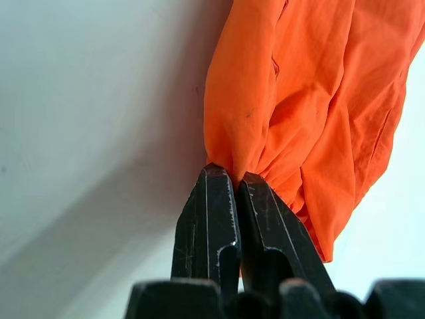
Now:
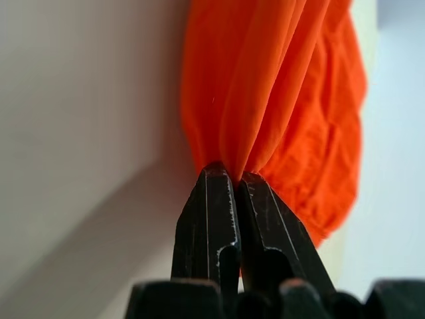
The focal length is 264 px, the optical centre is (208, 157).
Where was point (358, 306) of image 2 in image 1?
on the gripper
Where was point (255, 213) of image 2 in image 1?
on the gripper
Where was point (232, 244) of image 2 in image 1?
on the gripper
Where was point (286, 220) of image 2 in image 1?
on the gripper
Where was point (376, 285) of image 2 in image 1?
on the gripper
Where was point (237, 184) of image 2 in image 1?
on the gripper
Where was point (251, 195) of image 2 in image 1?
on the gripper
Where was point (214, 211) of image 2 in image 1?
on the gripper
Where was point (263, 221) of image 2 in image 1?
on the gripper
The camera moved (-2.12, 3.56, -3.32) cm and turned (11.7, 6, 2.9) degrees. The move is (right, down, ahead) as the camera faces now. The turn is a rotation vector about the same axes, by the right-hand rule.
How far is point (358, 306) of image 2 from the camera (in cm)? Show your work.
Match in image 1: it moves with the camera, so can't triangulate
Depth ≈ 5.2 cm
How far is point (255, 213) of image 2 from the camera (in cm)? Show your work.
Match in image 1: it moves with the camera, so can't triangulate
Depth ≈ 6.6 cm
